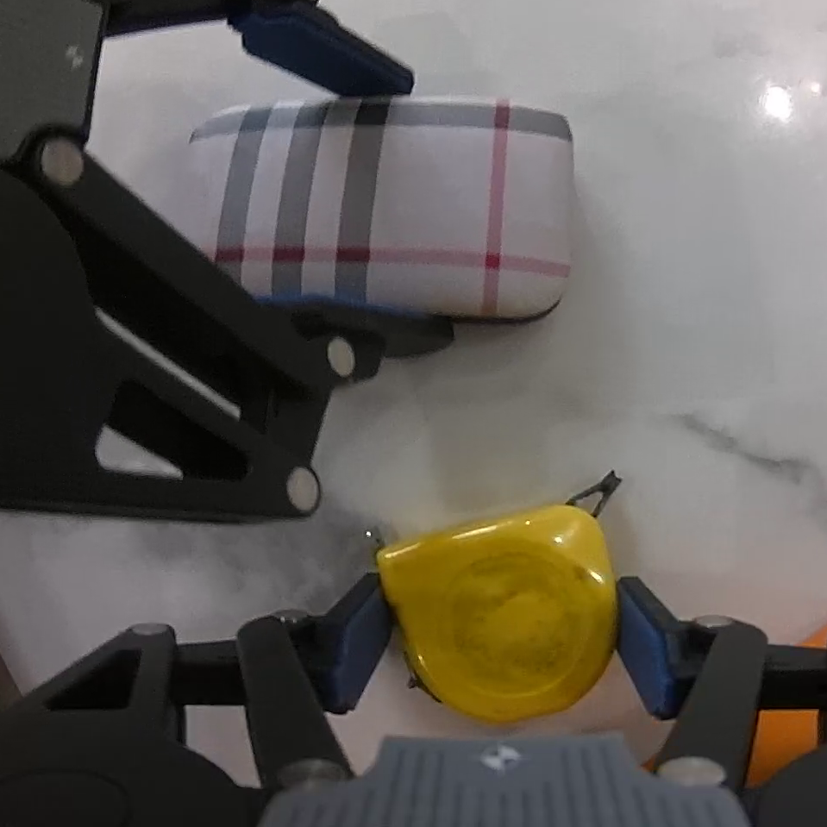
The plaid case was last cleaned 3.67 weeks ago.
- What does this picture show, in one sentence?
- It shows two black grippers, one around a plaid case and the other around a yellow tape measure, on a marbled white surface.
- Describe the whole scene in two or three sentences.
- Two dark robotic grippers with blue pads reach over a pale marbled surface. One is around a white case with a grey and red plaid pattern, and the other is around a rounded yellow object that looks like a tape measure. A bit of something orange shows at the right edge.
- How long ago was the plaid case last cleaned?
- 3.67 weeks ago
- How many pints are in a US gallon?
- There are 8 pints in a US gallon.
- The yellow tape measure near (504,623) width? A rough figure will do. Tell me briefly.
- Around 2 in, I'd say.
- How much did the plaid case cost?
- The photo can't tell me what it cost.
